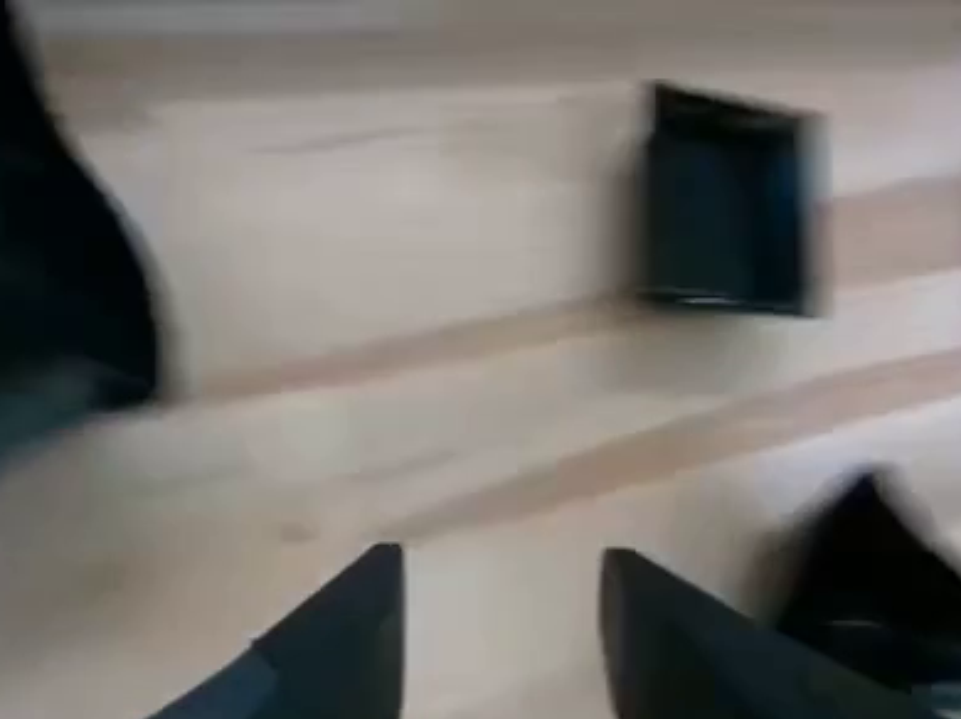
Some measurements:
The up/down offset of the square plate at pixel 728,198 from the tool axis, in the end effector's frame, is 5 cm up.
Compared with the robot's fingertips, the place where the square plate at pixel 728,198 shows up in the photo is higher.
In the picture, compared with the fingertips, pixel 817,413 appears higher.
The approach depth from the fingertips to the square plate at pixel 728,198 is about 14 cm.
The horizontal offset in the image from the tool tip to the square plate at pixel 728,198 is 7 cm right.
